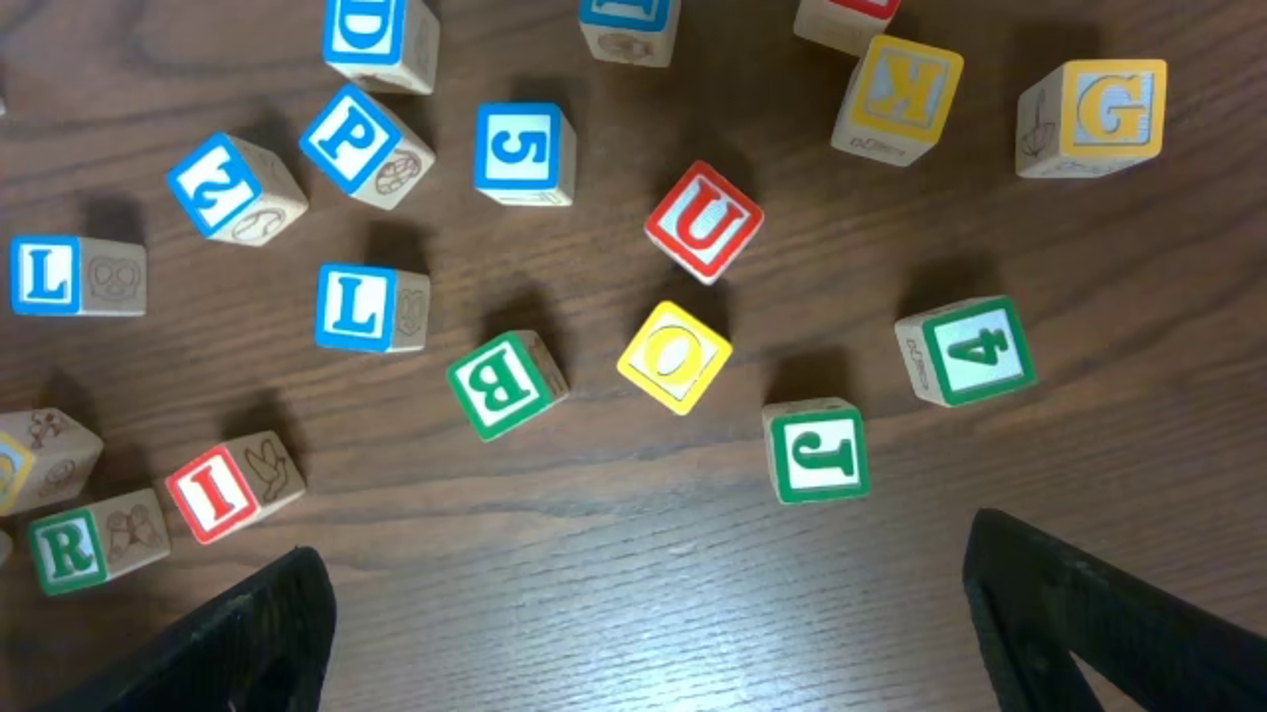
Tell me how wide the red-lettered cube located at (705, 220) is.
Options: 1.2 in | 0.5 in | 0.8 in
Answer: 1.2 in
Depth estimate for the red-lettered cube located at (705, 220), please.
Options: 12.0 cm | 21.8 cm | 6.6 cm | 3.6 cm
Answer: 21.8 cm
